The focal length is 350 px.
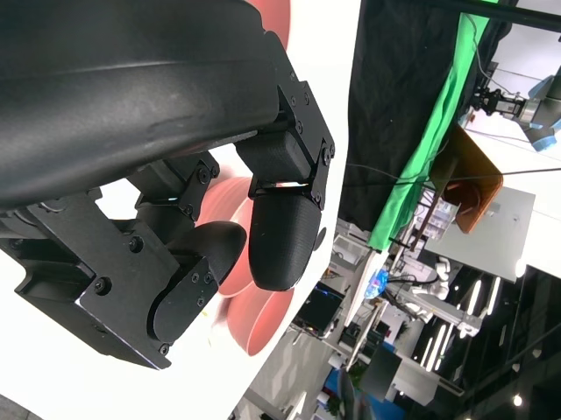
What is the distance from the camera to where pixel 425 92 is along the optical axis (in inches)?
31.93

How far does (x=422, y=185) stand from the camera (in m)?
1.167

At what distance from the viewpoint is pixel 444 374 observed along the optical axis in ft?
13.739

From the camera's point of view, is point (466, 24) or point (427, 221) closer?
point (466, 24)

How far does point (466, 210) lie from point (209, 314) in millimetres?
1025

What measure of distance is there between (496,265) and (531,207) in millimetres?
566

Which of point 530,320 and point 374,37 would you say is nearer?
point 374,37

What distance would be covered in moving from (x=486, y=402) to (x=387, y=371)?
1.577m

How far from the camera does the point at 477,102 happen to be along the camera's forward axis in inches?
49.06

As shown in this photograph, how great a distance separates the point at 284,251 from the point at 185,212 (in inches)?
1.56

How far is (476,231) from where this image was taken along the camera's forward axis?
5.278 feet

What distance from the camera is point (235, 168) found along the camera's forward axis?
34.5 centimetres

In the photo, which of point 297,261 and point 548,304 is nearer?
point 297,261

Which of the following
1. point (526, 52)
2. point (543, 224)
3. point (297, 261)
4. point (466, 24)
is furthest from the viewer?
point (543, 224)

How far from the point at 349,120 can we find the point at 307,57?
59.5cm

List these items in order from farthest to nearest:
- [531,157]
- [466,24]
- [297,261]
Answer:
1. [531,157]
2. [466,24]
3. [297,261]

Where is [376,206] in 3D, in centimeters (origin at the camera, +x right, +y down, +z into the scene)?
(29.1, -1.1, 111.2)

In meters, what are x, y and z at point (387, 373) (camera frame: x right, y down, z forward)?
(0.865, 1.378, 2.914)

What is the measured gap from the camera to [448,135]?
122.2 centimetres

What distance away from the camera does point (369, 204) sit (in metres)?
1.121

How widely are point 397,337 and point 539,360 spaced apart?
1.413 metres

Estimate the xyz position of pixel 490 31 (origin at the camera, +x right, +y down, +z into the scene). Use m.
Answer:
(0.560, -0.489, 0.939)

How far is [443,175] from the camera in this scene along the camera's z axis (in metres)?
1.203
